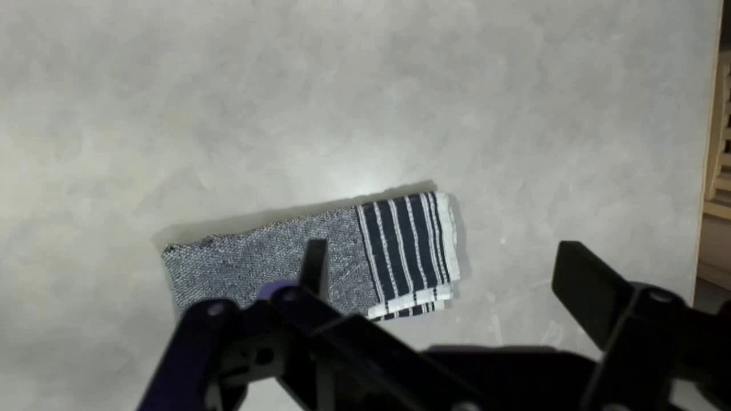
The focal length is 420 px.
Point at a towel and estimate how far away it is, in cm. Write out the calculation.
Position in the image: (389, 236)
Edge pixels: (174, 300), (455, 247)
Size in the image = √((455 - 174)² + (300 - 247)²) = 286 px
Real size ≈ 32.6 cm
Distance from the camera = focal length × real size / size in the image = 420 × 32.6 / 286 = 47.9 cm
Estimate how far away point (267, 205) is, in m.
0.479
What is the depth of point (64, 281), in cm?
44.5
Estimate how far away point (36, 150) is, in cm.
40.5
